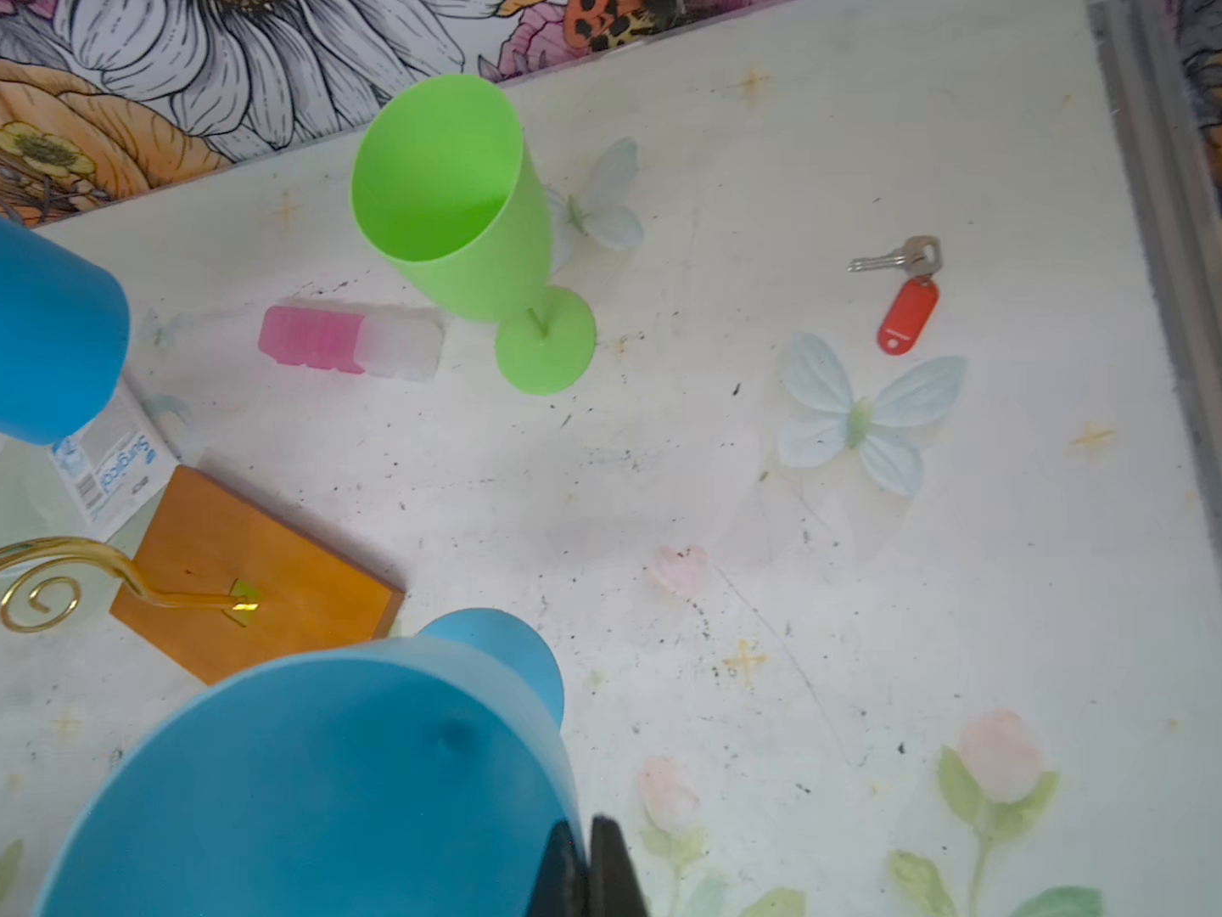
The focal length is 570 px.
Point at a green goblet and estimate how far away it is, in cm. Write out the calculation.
Position in the image: (434, 207)
Edges: (406, 90), (521, 390)
Span in the image = √((521 - 406)² + (390 - 90)²) = 321 px
True span ≈ 17.9 cm
Distance from the camera = focal length · true span / span in the image = 570 · 17.9 / 321 = 31.8 cm
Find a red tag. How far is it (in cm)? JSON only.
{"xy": [915, 302], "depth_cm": 34.6}
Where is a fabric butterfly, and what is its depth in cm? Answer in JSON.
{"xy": [852, 423], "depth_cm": 34.9}
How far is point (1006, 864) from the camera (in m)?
0.307
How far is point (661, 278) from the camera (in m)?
0.388
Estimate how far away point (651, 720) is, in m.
0.358
